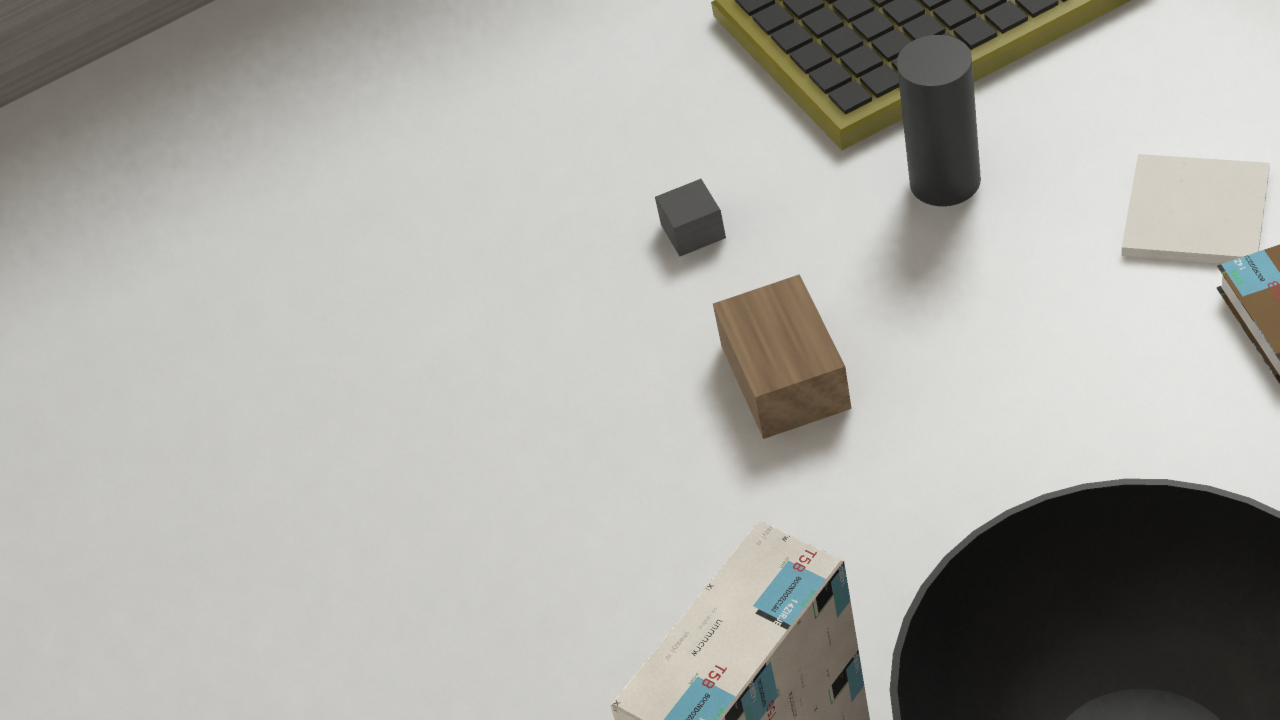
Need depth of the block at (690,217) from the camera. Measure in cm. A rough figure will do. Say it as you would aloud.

one hundred seventeen centimetres

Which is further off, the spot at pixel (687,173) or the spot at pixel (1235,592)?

the spot at pixel (687,173)

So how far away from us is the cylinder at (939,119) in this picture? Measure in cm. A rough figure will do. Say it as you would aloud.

one hundred thirteen centimetres

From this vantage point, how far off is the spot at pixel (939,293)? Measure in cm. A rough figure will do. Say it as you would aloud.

one hundred fourteen centimetres

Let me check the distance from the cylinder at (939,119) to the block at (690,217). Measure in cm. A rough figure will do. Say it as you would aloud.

thirteen centimetres

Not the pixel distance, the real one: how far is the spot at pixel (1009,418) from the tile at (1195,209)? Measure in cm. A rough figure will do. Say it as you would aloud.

fifteen centimetres

